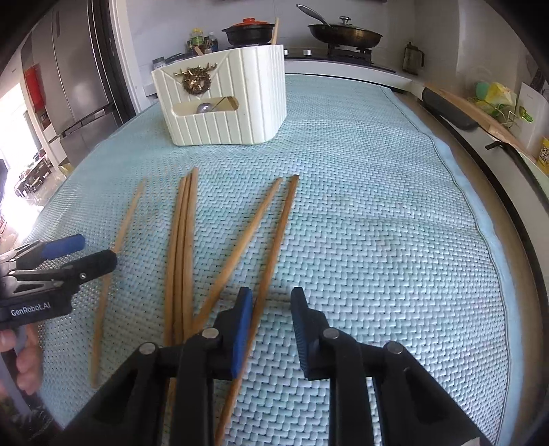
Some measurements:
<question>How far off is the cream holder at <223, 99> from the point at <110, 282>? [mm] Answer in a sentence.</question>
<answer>It comes to 224 mm.</answer>
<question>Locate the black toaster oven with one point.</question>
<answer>I'd need a view that shows the black toaster oven, and this one doesn't.</answer>
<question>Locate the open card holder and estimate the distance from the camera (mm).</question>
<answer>I can't find the open card holder in this picture.</answer>
